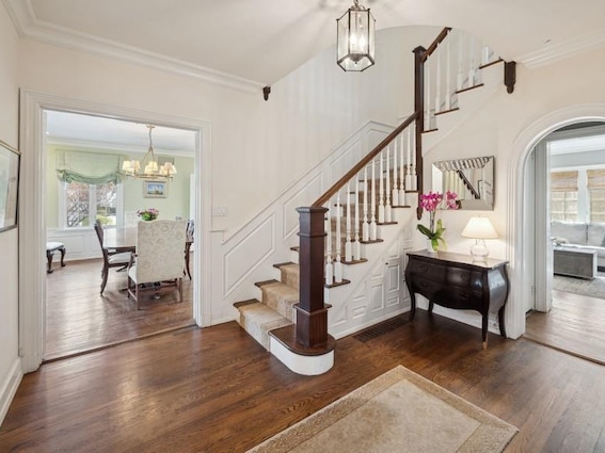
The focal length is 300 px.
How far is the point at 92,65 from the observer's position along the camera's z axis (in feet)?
8.67

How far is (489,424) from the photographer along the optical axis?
1.79m

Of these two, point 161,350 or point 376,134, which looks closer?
point 161,350

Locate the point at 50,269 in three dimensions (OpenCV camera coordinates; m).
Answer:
(-4.71, 0.80, 5.85)

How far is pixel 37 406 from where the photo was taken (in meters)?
2.05

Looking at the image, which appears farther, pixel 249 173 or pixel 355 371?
pixel 249 173

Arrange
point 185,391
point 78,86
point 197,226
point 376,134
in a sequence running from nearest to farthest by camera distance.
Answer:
point 185,391, point 78,86, point 197,226, point 376,134

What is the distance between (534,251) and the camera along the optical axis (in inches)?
144

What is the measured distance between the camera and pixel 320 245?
246cm

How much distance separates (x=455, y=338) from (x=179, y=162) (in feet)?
24.9

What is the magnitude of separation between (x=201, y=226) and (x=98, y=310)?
185 centimetres

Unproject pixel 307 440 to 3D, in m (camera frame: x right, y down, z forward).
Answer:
(0.03, 1.21, 1.71)

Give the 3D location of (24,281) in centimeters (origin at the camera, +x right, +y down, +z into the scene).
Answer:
(-216, 43, 244)

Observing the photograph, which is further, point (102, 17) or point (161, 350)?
point (161, 350)

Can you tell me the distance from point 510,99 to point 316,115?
2.22 metres

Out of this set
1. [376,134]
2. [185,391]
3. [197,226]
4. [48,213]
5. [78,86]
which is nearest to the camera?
[185,391]

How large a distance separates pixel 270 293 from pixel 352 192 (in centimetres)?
193

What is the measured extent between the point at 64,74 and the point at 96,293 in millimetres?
3121

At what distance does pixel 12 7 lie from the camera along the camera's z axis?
205cm

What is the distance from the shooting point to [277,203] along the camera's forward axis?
377cm

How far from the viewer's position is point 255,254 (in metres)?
3.59

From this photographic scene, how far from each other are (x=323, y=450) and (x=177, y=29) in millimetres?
3098

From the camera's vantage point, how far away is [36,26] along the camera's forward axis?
2354mm
